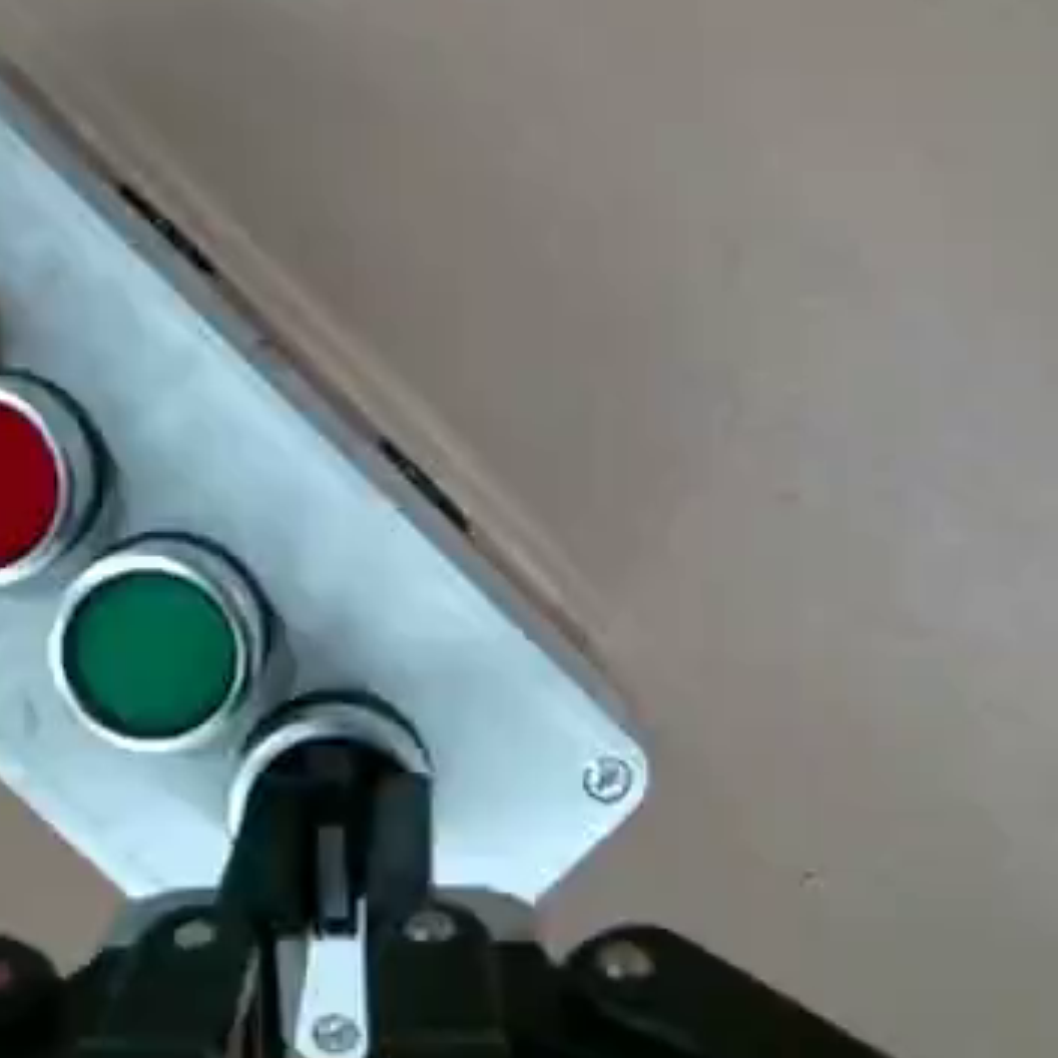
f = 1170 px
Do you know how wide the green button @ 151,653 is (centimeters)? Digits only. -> 2.4
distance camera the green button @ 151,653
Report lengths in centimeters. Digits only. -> 15.7
